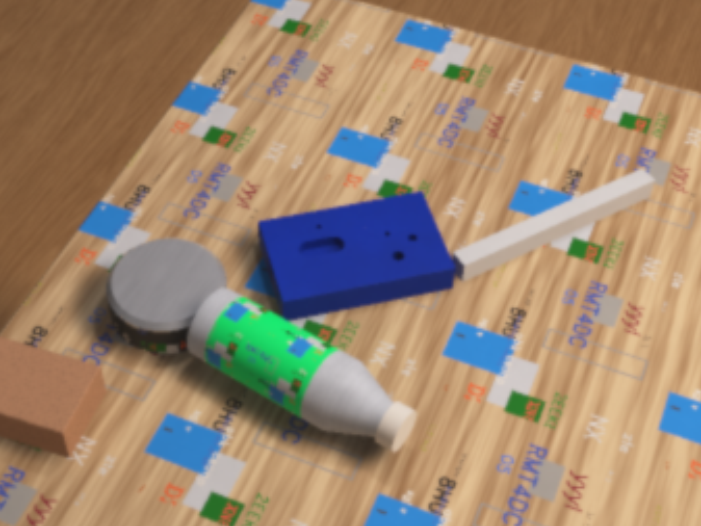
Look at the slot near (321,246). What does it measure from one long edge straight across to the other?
1.5cm
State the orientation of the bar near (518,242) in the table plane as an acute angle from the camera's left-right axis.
31 deg
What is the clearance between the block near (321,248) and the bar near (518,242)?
0.5cm
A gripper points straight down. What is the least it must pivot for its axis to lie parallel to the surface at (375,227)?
90 deg
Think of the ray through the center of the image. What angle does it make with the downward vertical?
41 deg
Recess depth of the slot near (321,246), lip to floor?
0.9cm
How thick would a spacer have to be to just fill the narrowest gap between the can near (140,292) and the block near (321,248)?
3.4cm
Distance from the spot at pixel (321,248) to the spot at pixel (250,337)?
12.4cm
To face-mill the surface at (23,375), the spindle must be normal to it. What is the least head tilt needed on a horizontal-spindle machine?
90 deg
